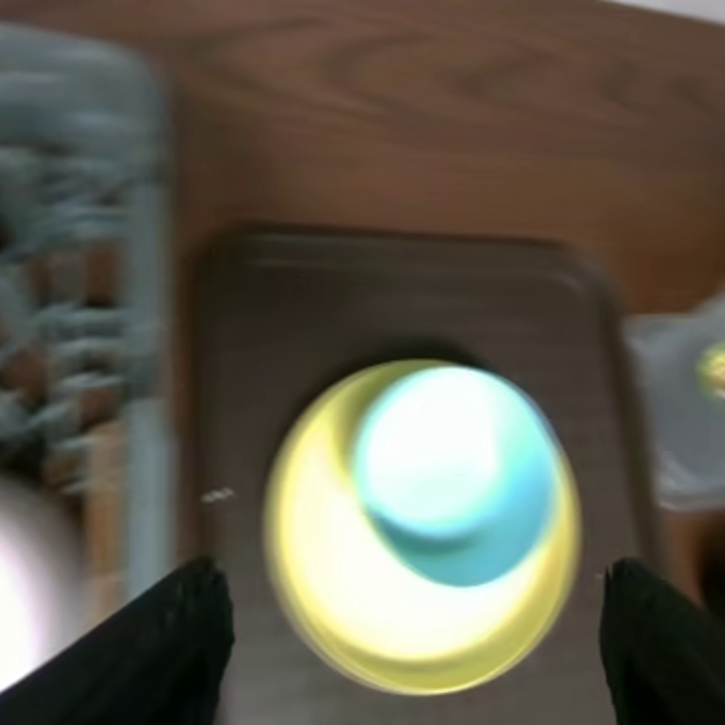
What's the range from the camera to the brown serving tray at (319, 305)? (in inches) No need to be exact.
16
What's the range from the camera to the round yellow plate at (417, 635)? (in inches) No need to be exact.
15
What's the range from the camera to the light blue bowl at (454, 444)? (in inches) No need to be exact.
16
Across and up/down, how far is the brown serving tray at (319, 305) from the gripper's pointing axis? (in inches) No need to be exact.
2 left / 3 down
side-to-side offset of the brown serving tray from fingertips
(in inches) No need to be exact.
2 left
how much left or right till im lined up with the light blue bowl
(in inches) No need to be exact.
1 right
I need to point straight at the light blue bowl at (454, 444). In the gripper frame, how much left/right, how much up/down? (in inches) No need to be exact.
1 right / 6 down
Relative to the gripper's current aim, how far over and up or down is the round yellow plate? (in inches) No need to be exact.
0 right / 9 down
